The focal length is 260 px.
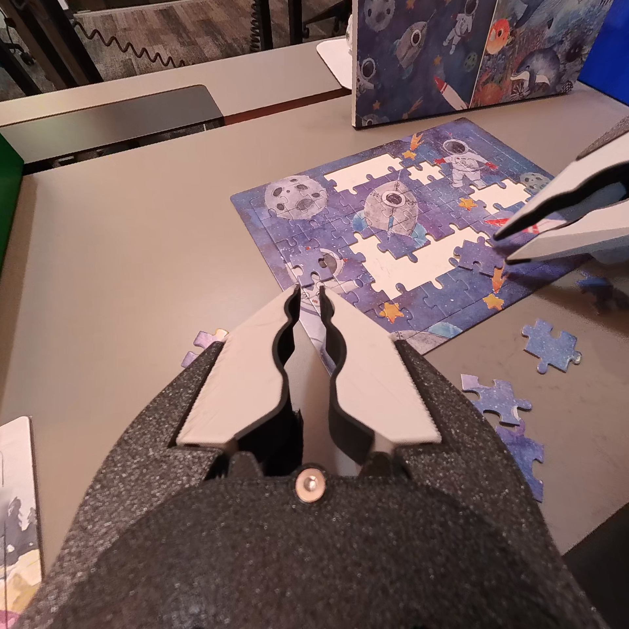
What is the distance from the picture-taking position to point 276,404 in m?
0.072

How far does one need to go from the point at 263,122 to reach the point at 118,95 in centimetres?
20.5

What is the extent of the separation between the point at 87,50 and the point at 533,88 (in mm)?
3039

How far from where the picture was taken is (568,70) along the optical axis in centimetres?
32.8

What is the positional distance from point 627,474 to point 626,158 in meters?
0.189

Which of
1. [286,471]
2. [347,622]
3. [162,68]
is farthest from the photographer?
[162,68]

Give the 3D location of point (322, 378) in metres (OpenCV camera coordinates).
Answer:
(0.005, 0.042, 0.175)

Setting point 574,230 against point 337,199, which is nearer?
point 574,230

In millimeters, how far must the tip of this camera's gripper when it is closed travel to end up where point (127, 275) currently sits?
163

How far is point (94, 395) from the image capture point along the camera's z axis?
16.9 cm

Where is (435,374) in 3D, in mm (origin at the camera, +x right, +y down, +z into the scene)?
(37, 19, 82)

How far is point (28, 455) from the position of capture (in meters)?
0.153

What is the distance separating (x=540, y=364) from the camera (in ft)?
0.584

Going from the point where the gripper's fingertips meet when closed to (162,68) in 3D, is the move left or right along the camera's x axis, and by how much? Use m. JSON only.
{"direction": "left", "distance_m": 1.065}

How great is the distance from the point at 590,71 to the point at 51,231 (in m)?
0.661

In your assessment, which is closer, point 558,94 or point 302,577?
point 302,577

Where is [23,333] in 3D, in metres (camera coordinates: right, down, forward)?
(-0.208, 0.014, 0.189)

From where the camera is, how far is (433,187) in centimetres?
26.3

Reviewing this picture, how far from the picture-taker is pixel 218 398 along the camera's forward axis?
7.4cm

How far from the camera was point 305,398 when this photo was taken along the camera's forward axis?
169 mm

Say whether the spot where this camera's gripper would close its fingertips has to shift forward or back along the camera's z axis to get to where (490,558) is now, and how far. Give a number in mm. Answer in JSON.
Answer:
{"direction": "back", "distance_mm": 110}

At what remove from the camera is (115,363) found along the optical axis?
17.9 centimetres

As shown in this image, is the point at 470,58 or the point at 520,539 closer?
the point at 520,539

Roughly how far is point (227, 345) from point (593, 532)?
0.679 ft

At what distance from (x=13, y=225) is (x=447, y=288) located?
1.255 feet

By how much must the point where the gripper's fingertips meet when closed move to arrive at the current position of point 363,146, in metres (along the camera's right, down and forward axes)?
(0.054, -0.174, 0.143)

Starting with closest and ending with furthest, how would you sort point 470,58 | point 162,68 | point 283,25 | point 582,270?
point 582,270, point 470,58, point 162,68, point 283,25
